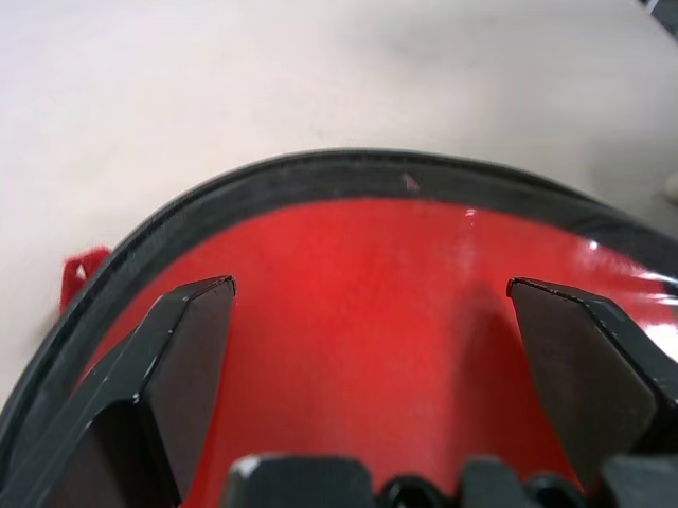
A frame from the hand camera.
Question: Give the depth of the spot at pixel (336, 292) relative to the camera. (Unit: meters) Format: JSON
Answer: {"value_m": 0.11}

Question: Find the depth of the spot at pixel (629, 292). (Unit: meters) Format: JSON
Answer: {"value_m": 0.12}

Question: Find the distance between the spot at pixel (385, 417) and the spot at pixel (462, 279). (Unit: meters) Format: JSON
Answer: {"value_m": 0.05}

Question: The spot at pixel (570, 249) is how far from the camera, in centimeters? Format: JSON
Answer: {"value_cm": 13}

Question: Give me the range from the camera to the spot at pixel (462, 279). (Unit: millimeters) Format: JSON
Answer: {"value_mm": 119}

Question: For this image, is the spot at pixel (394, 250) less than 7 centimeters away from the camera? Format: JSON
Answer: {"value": false}

